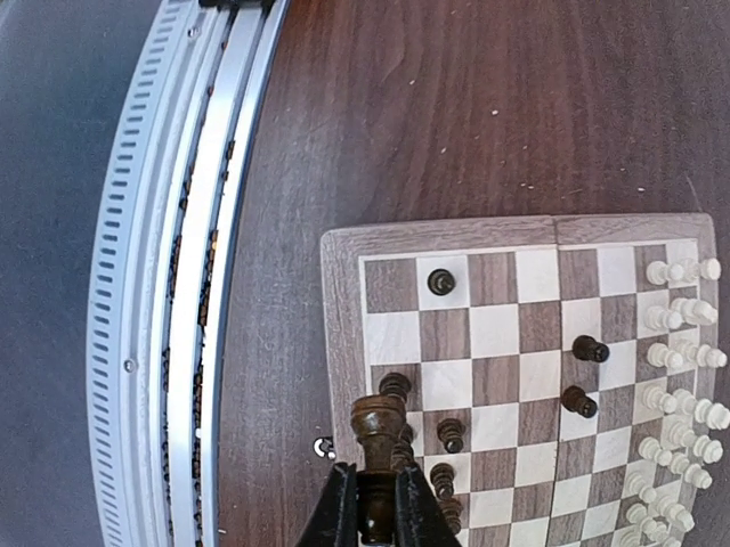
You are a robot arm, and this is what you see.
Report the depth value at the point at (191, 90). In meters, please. about 0.259 m
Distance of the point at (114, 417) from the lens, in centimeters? about 25.7 cm
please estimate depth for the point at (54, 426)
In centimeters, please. about 26.2 cm
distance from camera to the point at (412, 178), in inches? about 9.8 in
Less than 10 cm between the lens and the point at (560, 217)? no
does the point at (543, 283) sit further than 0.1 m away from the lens yes
